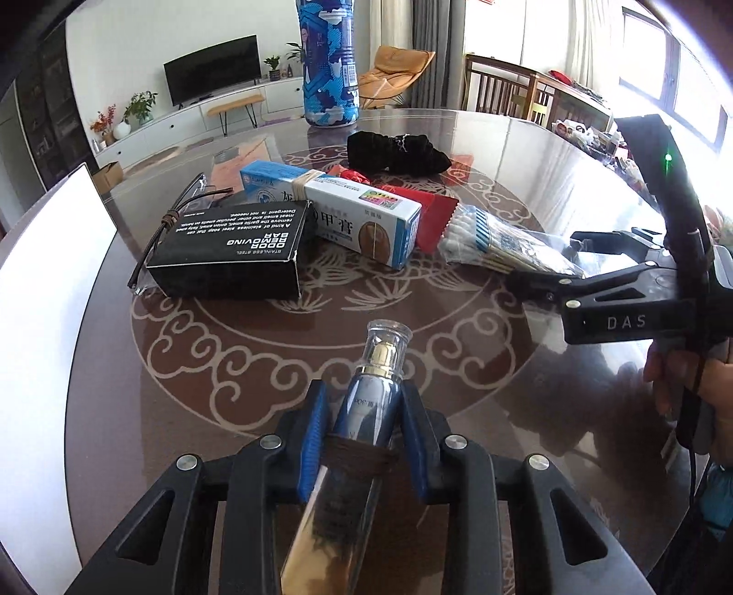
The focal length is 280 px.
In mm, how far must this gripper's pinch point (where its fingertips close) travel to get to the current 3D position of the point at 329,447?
35

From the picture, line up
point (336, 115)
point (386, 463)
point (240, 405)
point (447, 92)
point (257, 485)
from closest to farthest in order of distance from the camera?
point (257, 485) → point (386, 463) → point (240, 405) → point (336, 115) → point (447, 92)

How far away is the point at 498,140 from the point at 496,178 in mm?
199

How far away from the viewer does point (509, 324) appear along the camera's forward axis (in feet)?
0.520

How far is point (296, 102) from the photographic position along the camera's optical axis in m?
2.069

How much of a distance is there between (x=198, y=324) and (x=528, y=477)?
18.7cm

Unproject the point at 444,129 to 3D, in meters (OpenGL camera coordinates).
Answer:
(0.147, 0.325, -0.388)

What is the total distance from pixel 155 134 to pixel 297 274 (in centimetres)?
303.0

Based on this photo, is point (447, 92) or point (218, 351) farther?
point (447, 92)

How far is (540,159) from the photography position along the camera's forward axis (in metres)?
0.348

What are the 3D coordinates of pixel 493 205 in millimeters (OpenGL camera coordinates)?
(133, 112, -239)

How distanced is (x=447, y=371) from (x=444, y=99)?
300.6 centimetres

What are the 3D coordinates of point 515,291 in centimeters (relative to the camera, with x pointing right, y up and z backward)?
(10.3, 1.9, -16.5)

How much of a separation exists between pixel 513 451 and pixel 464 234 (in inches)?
5.25

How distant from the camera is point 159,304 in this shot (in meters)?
0.173

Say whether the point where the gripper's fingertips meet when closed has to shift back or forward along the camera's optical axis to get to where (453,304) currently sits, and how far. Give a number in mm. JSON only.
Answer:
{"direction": "forward", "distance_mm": 38}

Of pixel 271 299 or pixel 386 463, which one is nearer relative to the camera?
pixel 386 463

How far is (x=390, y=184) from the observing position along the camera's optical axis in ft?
0.837

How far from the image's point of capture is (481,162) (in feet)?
1.005

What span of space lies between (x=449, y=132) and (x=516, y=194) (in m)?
0.213

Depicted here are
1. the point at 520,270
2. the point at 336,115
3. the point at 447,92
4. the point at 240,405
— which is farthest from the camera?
the point at 447,92

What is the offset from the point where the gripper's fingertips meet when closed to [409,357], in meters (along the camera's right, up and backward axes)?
(0.027, 0.014, -0.017)

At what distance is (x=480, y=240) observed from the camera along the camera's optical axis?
0.166 metres

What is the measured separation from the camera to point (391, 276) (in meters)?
0.182

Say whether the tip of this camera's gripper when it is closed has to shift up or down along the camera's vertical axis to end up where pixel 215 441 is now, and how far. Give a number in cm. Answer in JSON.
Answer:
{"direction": "down", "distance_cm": 2.7}

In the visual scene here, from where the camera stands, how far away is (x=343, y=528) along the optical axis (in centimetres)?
8.4

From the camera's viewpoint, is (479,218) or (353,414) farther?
(479,218)
